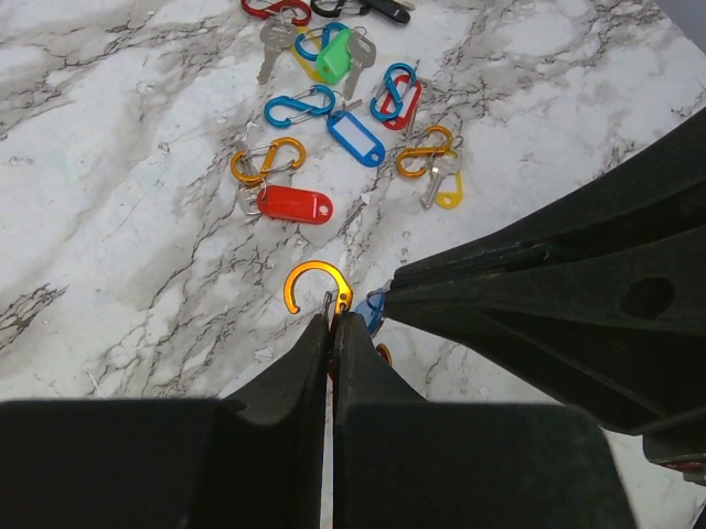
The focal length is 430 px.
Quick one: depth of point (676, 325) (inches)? 2.8 inches.
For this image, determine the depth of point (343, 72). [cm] 31.2 centimeters.
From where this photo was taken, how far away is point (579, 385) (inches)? 4.9 inches.
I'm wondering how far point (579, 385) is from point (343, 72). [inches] 10.6 inches.
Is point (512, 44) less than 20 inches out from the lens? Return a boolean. True
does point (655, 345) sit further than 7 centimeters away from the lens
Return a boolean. True
